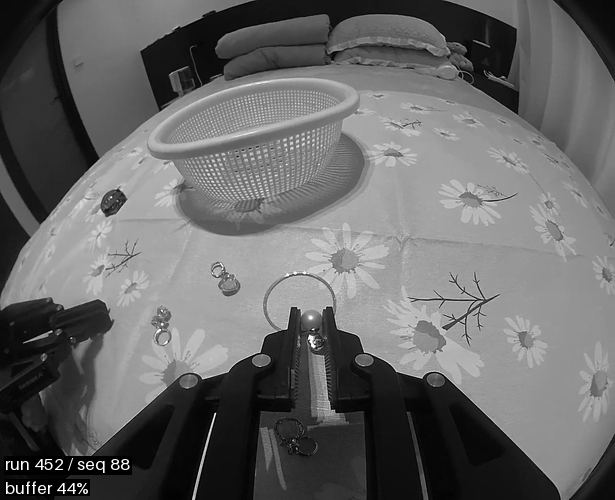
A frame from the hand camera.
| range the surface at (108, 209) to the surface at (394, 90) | 62 cm. |
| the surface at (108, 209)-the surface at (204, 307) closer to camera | The surface at (204, 307). |
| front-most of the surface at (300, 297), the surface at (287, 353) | The surface at (287, 353). |
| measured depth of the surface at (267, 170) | 17 cm. |
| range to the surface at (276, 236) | 18 cm. |
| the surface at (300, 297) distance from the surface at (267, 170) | 10 cm. |
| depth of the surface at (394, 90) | 44 cm. |
